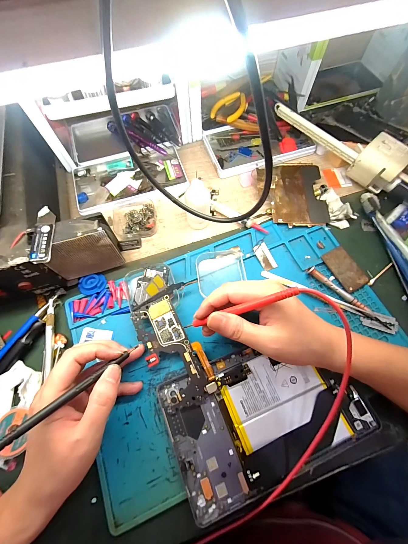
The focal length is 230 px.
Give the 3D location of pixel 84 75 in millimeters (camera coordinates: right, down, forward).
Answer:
(-155, -255, 298)

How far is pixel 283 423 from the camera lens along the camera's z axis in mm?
244

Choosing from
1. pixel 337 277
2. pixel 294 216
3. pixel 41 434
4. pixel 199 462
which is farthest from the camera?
pixel 294 216

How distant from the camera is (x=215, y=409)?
251mm

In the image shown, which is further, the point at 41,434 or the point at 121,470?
the point at 121,470

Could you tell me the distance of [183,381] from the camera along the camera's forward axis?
0.867 feet

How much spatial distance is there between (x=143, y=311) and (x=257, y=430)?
180 millimetres

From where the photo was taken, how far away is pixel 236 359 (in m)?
0.27

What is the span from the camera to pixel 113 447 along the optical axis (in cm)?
24.3

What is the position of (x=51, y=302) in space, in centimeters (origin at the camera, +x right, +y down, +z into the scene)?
(-19.6, 3.9, 29.6)

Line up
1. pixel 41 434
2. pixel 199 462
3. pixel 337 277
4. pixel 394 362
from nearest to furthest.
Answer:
pixel 41 434 → pixel 394 362 → pixel 199 462 → pixel 337 277

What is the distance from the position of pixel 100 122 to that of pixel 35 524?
0.54 meters

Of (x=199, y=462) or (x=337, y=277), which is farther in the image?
(x=337, y=277)

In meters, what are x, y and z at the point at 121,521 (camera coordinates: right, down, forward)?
(-0.078, 0.238, 0.218)

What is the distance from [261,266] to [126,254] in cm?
19.4

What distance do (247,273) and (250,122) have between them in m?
0.28

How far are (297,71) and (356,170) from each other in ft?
0.66

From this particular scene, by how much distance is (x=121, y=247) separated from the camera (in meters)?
0.33

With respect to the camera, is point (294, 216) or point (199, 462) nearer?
point (199, 462)

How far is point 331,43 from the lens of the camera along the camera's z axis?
480mm

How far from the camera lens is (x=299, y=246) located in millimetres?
331

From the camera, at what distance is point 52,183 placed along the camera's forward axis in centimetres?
35.8
